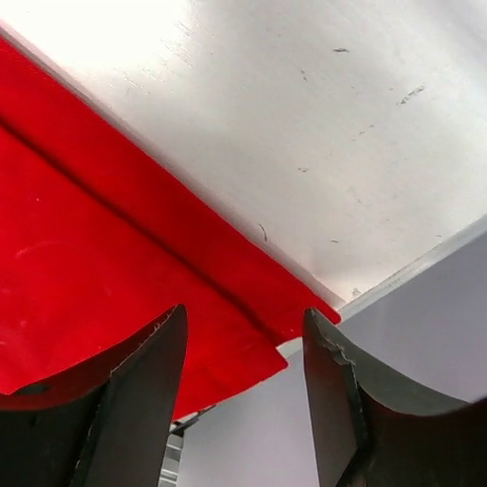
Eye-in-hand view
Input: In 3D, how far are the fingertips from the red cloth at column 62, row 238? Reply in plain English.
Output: 72 mm from the fingertips.
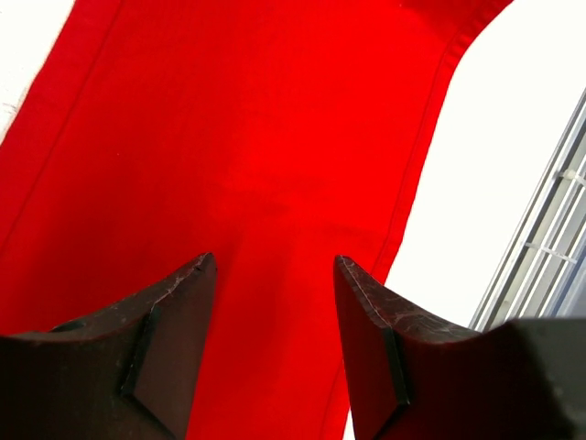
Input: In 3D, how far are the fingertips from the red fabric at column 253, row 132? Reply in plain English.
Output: 81 mm from the fingertips.
